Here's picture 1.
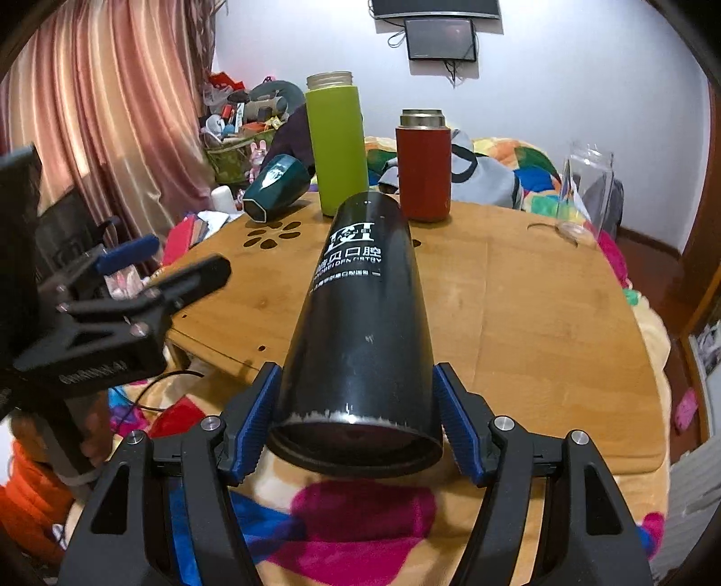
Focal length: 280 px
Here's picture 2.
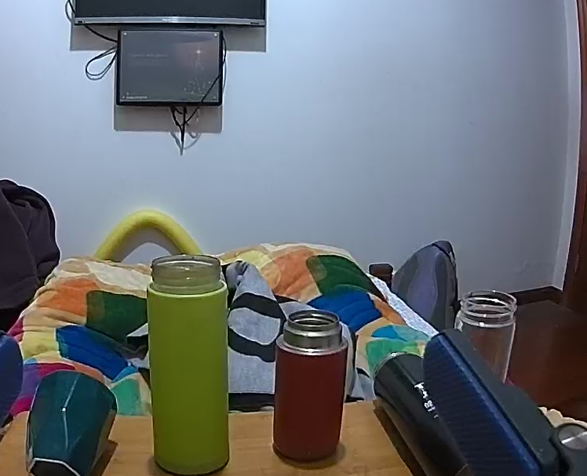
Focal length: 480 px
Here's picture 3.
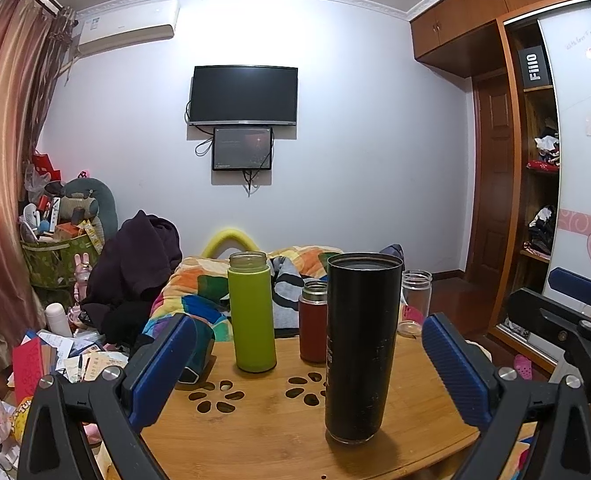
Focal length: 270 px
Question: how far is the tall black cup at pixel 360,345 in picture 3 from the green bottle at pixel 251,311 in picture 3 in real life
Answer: Around 20.3cm.

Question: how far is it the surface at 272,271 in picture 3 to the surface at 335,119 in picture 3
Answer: Around 145.4cm.

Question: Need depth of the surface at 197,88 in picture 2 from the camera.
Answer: Around 170.8cm.

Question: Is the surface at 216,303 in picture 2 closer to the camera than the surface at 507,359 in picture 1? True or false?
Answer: False.

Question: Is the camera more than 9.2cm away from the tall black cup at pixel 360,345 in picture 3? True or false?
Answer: True.

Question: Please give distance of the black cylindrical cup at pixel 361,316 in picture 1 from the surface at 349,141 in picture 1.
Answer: Around 25.3cm.

